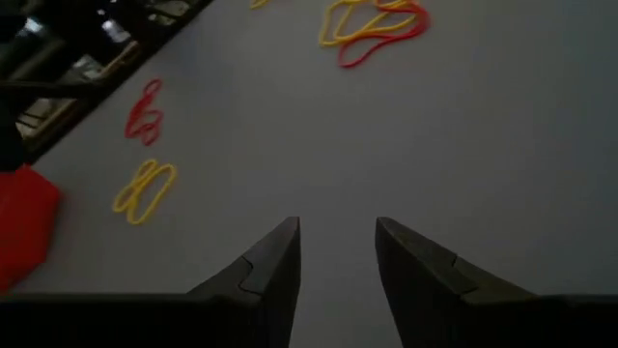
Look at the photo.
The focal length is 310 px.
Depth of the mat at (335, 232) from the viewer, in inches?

8 inches

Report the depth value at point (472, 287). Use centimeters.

6 centimeters

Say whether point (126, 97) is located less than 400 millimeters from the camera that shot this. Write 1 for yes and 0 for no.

0

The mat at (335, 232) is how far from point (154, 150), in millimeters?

268 millimeters

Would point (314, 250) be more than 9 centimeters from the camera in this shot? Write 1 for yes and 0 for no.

1

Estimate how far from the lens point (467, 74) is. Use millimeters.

209 millimeters

